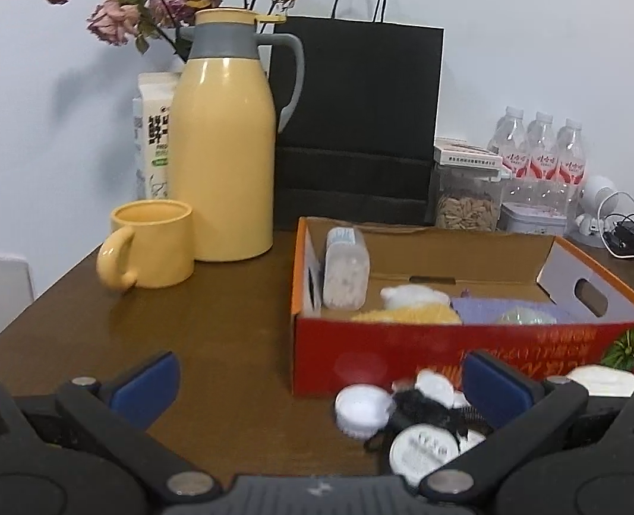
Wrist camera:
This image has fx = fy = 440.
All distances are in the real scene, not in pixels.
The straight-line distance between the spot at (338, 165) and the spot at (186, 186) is 23.9 cm.
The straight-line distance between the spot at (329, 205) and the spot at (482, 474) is 61.9 cm.
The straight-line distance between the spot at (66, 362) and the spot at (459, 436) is 31.2 cm.
